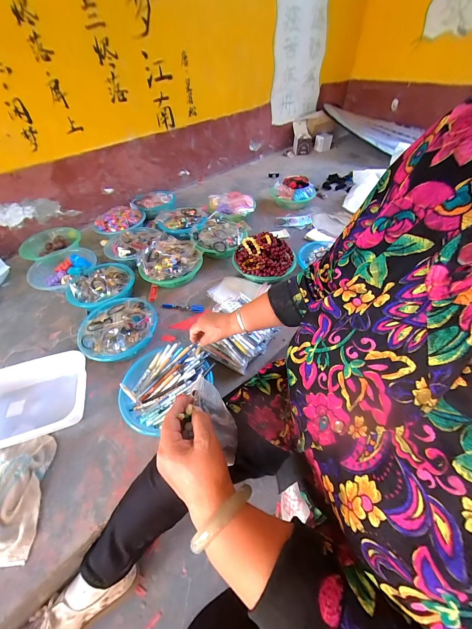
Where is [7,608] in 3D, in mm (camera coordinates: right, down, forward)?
(-402, 517, 431)

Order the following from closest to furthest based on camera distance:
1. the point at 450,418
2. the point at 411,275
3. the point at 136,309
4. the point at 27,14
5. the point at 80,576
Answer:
the point at 450,418 → the point at 411,275 → the point at 80,576 → the point at 136,309 → the point at 27,14

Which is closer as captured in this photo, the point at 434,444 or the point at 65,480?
the point at 434,444

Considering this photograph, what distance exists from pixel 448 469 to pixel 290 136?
2.534m

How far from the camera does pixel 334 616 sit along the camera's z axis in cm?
18.9

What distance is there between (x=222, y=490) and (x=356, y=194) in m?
1.438

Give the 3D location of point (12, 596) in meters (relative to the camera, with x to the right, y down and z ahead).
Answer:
(-0.399, 0.504, 0.439)

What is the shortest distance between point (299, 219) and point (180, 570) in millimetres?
1338

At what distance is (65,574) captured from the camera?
0.488 meters

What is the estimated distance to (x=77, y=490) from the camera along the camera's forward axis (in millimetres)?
542

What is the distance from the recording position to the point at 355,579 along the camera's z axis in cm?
20.9

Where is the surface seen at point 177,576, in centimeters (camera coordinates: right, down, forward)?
(-13.6, 60.8, 57.0)

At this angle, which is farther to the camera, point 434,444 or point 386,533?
point 386,533

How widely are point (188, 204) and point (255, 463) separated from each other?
136.7cm

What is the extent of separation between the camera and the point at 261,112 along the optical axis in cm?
164.7

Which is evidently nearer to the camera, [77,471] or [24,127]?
[77,471]

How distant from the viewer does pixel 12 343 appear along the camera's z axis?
33.01 inches

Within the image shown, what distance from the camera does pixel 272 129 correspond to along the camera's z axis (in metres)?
1.878

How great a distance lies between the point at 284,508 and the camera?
481 millimetres

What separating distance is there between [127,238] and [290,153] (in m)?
1.582

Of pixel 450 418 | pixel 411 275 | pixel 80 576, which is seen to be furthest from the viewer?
pixel 80 576

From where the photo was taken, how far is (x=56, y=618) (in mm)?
469

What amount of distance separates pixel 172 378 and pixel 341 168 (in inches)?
84.21
